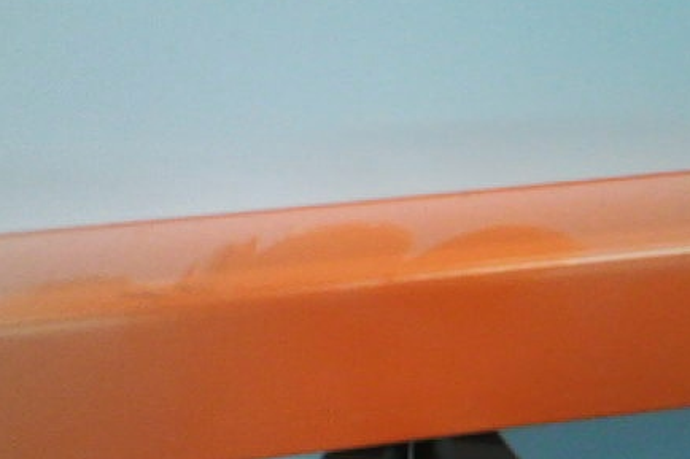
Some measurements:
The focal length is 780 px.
### Work out whether, in its camera frame, the gripper shifts up or down to point straight at the orange bar seen at (x=113, y=351). Reply in plain English.
Shift up.

### left or right of the jaws: the orange bar seen at (x=113, y=351)
Reply in plain English.
Left, I think.

